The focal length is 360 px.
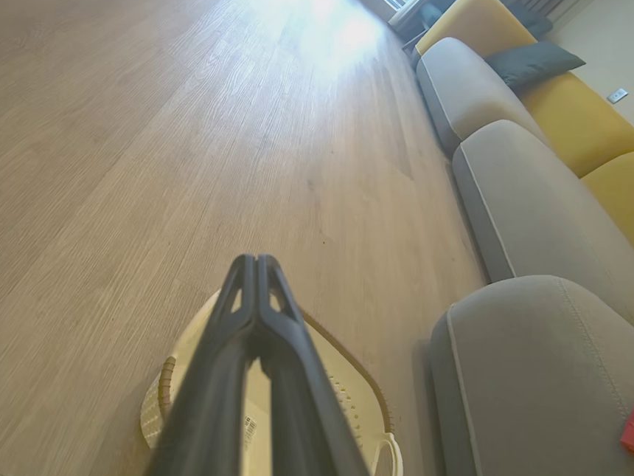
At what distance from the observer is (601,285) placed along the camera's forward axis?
3.528 ft

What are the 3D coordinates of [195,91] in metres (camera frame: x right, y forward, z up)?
(-0.326, 0.918, 0.395)

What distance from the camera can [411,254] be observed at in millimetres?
1179

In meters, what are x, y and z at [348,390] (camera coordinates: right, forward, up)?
(0.043, 0.552, -0.224)

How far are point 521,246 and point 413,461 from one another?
883mm

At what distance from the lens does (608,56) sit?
265.7 cm

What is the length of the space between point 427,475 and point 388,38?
309.9 cm

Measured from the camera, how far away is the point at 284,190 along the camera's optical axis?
93.5 centimetres

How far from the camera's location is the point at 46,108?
0.594 m

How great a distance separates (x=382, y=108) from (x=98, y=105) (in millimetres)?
1440

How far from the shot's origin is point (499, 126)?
174.4 cm

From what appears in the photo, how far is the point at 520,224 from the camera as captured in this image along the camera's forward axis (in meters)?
1.374

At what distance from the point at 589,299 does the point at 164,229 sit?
77.8 centimetres

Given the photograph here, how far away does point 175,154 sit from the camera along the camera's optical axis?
744mm

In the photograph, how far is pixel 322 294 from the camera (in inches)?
31.89

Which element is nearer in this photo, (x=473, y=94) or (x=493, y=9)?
(x=473, y=94)

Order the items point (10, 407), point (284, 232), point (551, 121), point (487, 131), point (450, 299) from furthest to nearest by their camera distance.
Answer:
point (551, 121), point (487, 131), point (450, 299), point (284, 232), point (10, 407)

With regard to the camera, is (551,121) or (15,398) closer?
(15,398)

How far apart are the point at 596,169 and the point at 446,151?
2.380 feet

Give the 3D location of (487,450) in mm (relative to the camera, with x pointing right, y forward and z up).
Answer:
(276, 639, -348)

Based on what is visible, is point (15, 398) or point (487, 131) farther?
point (487, 131)

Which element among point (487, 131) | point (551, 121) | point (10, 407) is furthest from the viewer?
point (551, 121)

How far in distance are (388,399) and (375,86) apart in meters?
1.680
